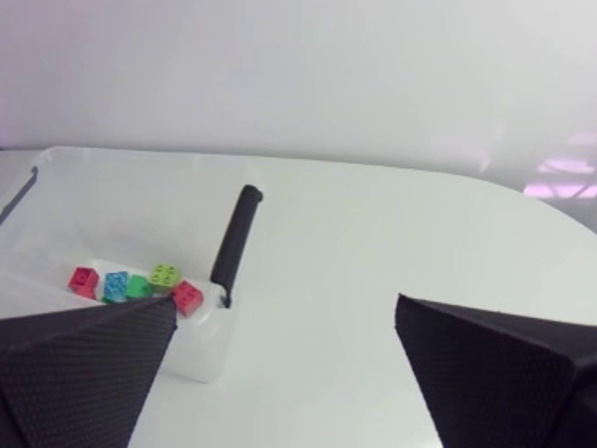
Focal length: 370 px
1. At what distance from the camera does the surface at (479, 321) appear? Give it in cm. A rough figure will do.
Roughly 7 cm
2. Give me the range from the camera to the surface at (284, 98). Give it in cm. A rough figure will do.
Roughly 59 cm
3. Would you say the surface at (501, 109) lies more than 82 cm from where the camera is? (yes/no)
No
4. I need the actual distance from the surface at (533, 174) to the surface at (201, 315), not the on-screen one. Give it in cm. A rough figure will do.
Roughly 72 cm
